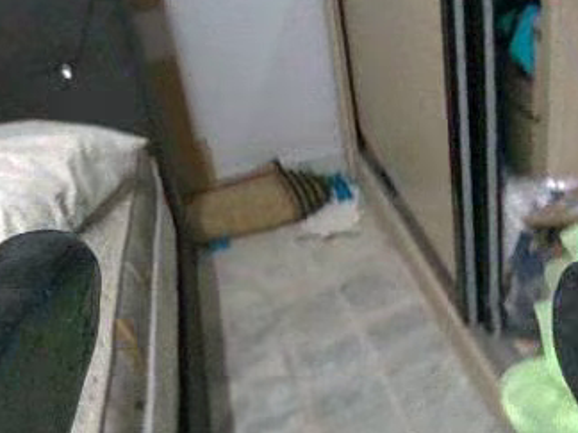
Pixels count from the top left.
Q: Is pixel (36,359) nearer the camera than pixel (575,150), or is it the reverse? Answer in a sentence.
A: That would be pixel (36,359).
Q: Find the distance between pixel (484,432) and the camera. Answer in a sentence.
A: I'd say 111.1 centimetres.
Q: Estimate how far from the lens pixel (489,195) is. Tell me briefly.
A: Roughly 105.9 centimetres.
Q: Using depth, how far is pixel (507,298) from pixel (36,359)? Tell me briefly.
A: ~110.6 centimetres
